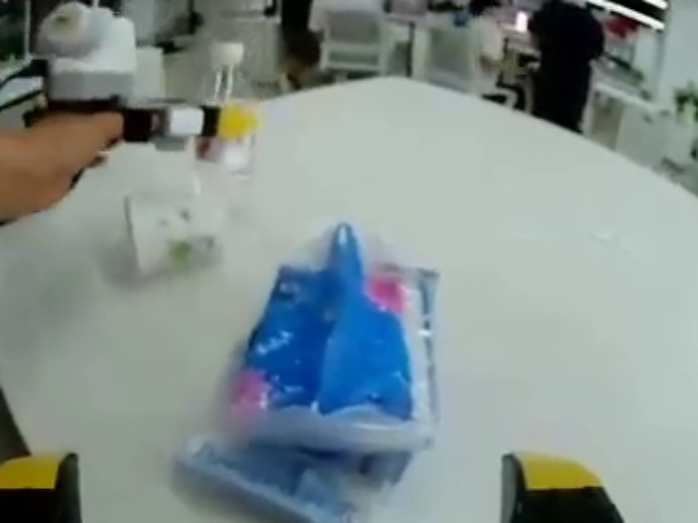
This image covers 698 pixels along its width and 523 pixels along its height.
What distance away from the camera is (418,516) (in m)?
0.19

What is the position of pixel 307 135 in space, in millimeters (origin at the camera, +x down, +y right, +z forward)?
(-208, -63, 643)

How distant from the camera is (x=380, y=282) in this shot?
275mm

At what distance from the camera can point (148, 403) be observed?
0.23m

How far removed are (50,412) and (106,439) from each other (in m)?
0.05

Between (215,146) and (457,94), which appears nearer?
(215,146)

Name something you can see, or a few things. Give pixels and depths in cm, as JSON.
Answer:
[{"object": "small white tissue pack", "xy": [167, 234], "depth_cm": 29.6}, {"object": "blue plastic pack", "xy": [328, 370], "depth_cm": 19.1}, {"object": "white table", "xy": [624, 405], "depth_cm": 25.7}]

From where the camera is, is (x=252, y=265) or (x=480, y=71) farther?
(x=480, y=71)

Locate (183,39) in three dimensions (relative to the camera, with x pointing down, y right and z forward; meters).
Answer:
(-2.906, -2.000, 4.342)

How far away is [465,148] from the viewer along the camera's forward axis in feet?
2.21

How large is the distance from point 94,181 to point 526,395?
560 millimetres

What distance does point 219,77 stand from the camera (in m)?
0.33

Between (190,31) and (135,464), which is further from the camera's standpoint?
(190,31)

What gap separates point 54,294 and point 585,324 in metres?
0.48

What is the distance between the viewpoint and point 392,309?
25.7 centimetres

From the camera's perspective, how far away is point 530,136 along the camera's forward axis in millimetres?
812

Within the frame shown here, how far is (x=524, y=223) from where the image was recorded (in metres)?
0.47

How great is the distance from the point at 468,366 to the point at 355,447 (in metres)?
0.14
